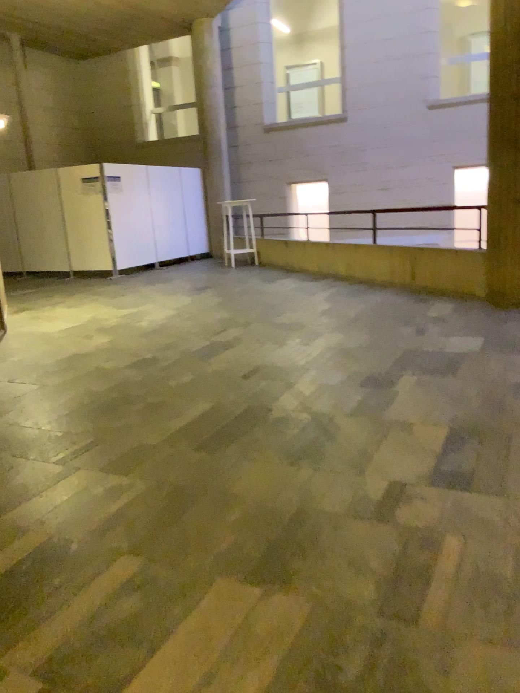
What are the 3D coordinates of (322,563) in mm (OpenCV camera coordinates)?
(191, 675, 1730)

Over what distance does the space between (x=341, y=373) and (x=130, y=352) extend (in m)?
1.77

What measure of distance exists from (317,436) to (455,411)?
723 mm

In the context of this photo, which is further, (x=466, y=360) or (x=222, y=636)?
(x=466, y=360)

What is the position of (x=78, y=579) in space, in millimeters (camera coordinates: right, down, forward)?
(-544, 726, 1736)

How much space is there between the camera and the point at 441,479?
7.17 feet

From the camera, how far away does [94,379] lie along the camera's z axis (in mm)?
3859

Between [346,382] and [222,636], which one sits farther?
[346,382]

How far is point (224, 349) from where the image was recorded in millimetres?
4336

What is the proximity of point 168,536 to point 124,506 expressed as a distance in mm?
296

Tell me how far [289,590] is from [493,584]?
0.56 metres

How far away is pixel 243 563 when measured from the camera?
69.3 inches

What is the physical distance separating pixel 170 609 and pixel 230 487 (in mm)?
702

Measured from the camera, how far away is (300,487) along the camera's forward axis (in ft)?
7.23

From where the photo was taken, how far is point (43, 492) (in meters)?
2.30

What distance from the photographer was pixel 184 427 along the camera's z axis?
2898 mm

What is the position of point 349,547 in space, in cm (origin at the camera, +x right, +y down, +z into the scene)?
(28, 65, 180)

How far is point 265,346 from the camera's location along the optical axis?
433 cm

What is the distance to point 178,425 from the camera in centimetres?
294

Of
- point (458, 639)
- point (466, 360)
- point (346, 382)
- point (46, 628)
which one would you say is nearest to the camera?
point (458, 639)

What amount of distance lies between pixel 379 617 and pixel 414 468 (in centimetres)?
88

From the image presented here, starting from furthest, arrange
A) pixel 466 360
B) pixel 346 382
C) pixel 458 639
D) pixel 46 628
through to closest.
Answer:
pixel 466 360 → pixel 346 382 → pixel 46 628 → pixel 458 639
